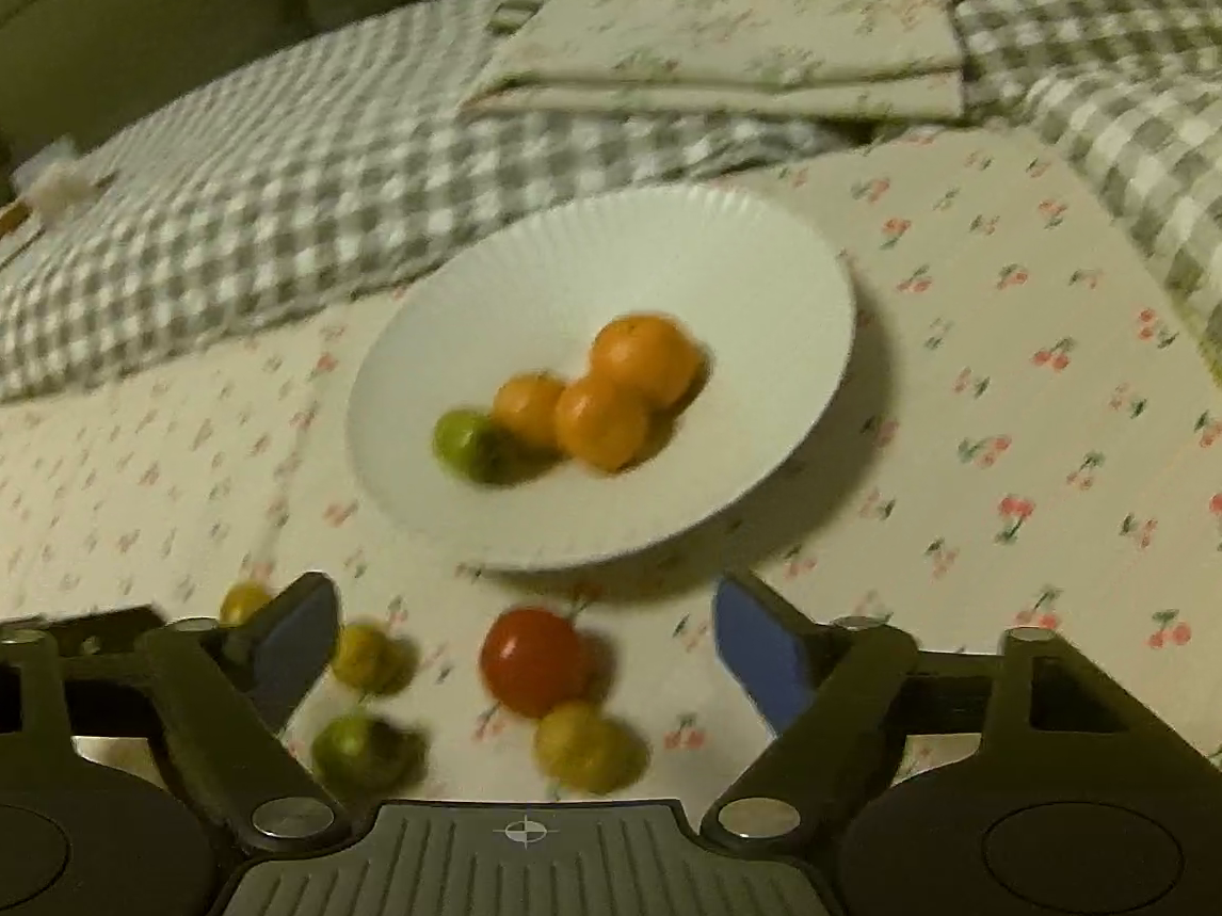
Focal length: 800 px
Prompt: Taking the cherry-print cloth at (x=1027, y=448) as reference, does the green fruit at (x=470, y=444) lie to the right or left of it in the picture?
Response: left

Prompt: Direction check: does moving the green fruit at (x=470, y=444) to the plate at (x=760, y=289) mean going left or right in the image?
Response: right

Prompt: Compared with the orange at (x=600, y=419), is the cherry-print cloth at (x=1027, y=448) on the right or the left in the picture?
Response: right

